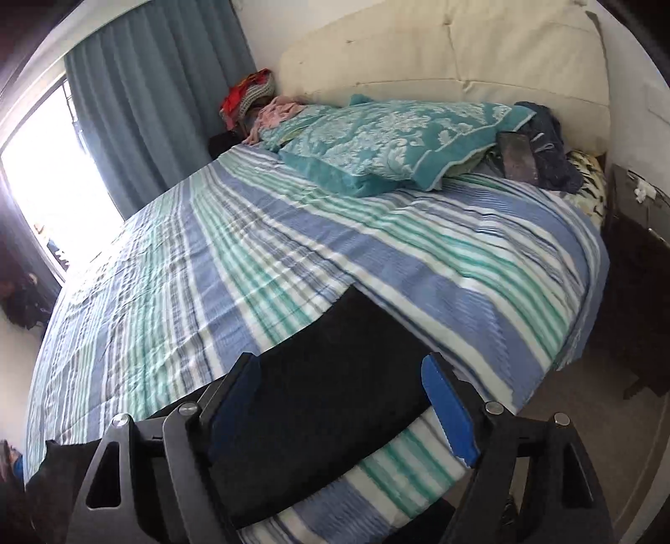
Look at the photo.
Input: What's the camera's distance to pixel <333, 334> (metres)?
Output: Looks like 0.25 metres.
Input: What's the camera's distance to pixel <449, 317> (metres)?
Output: Looks like 0.24 metres.
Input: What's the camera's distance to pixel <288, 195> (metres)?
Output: Looks like 0.59 metres.
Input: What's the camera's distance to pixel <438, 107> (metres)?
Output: Looks like 0.41 metres.
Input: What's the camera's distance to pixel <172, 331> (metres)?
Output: Looks like 0.36 metres.
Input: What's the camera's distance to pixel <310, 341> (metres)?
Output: Looks like 0.25 metres.
